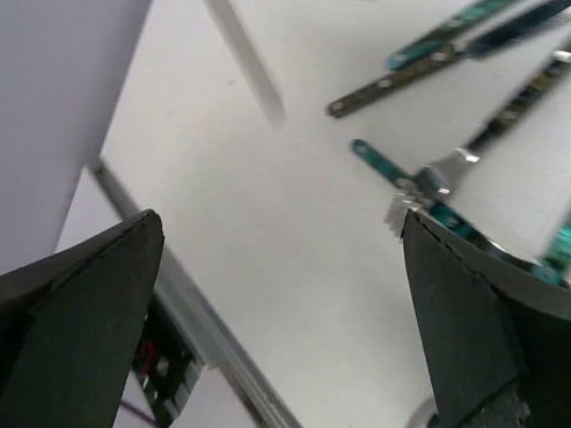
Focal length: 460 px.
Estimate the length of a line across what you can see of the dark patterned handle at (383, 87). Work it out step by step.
Actual size: about 10.9 cm
Edges: (331, 115), (454, 50)
Apparent size = sqrt((454 - 331)^2 + (115 - 50)^2) = 139 px
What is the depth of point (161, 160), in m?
0.574
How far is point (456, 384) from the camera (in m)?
0.100
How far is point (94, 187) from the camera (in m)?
0.692
